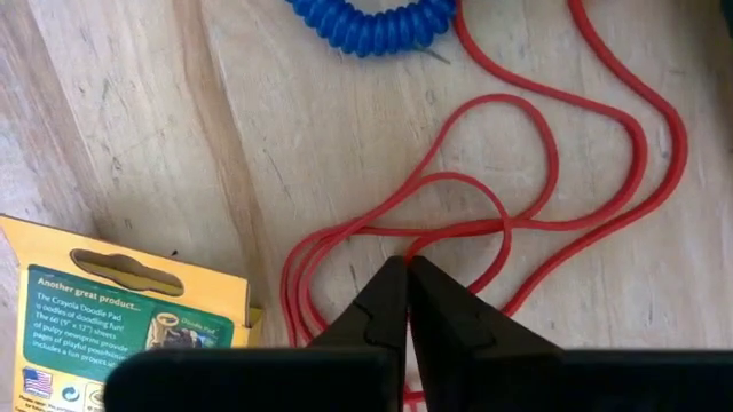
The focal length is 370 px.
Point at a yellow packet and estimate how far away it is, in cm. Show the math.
Pixel: (116, 302)
Edge pixels: (18, 313), (260, 313)
Size in pixels = 260 - 18 = 242 px
Real size: about 6.7 cm
Depth = focal length * real size / size in pixels = 370 * 6.7 / 242 = 10.2 cm
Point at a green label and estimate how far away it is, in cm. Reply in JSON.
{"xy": [95, 324], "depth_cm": 10.0}
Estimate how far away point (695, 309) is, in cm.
8.7
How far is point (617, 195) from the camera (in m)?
0.089
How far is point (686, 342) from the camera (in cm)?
8.9
